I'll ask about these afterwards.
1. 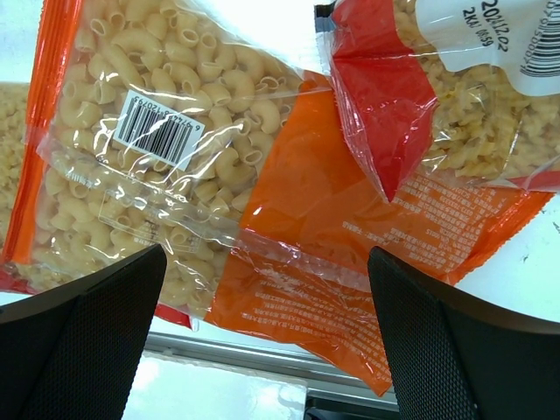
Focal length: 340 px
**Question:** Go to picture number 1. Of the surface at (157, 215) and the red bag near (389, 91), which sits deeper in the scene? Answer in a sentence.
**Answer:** Between the surface at (157, 215) and the red bag near (389, 91), the object deeper in the scene is the surface at (157, 215).

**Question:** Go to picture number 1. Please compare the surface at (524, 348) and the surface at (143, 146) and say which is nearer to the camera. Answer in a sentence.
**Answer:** Weighing the surface at (524, 348) against the surface at (143, 146) for camera distance, the nearer is the surface at (524, 348).

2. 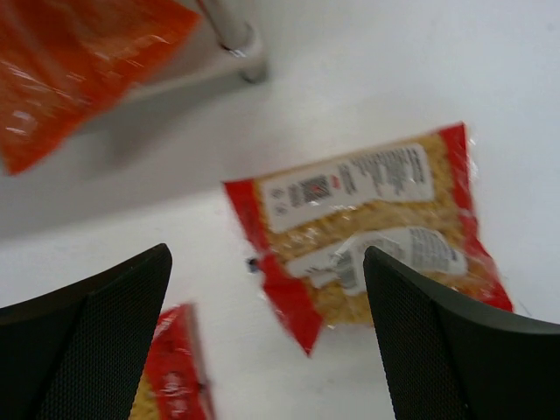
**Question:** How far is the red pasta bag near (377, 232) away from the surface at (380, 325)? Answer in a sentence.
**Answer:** The distance separating the red pasta bag near (377, 232) and the surface at (380, 325) is roughly 13.4 cm.

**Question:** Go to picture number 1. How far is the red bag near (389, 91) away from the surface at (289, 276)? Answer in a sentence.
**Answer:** The estimated distance from the surface at (289, 276) to the red bag near (389, 91) is 10.9 cm.

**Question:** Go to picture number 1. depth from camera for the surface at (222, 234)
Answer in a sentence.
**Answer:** The z-distance from the camera to the surface at (222, 234) is 17.7 cm.

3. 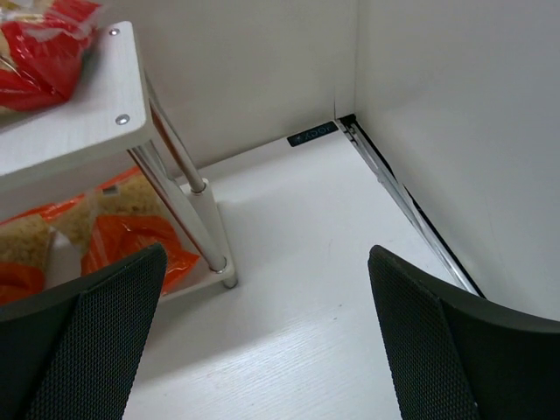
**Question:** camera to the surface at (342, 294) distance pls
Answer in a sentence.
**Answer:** Seen from the camera, the surface at (342, 294) lies at a depth of 53.5 cm.

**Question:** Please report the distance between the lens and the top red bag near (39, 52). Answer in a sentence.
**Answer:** The distance between the lens and the top red bag near (39, 52) is 27.8 cm.

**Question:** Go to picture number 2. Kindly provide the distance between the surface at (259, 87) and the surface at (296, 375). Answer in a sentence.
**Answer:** The surface at (259, 87) and the surface at (296, 375) are 28.8 cm apart.

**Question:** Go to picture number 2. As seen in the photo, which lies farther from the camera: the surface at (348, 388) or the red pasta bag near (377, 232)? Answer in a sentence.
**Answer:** Comparing the red pasta bag near (377, 232) and the surface at (348, 388), the more distant object is the surface at (348, 388).

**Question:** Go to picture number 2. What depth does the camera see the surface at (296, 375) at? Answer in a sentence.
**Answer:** Looking through the camera, the surface at (296, 375) is about 33.9 cm away.

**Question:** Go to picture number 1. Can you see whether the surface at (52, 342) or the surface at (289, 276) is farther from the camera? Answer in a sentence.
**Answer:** Of the pair the surface at (52, 342) and the surface at (289, 276), the one farther out is the surface at (289, 276).

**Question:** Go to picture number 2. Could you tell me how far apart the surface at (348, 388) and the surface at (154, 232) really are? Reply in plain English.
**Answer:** Straight-line distance, the surface at (348, 388) to the surface at (154, 232): 25.0 cm.

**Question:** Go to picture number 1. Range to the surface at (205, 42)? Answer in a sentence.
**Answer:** The camera is separated from the surface at (205, 42) by 16.6 cm.

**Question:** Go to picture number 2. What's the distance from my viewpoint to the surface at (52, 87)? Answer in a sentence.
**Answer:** The depth of the surface at (52, 87) is 23.5 cm.

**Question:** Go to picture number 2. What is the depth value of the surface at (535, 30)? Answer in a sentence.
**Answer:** In camera coordinates, the surface at (535, 30) has a depth of 31.1 cm.

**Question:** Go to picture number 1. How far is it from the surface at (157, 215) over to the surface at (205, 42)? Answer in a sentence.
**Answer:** A string stretched from the surface at (157, 215) to the surface at (205, 42) would measure 8.9 cm.

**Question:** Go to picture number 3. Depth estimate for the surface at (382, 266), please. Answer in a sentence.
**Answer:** The depth of the surface at (382, 266) is 13.0 cm.

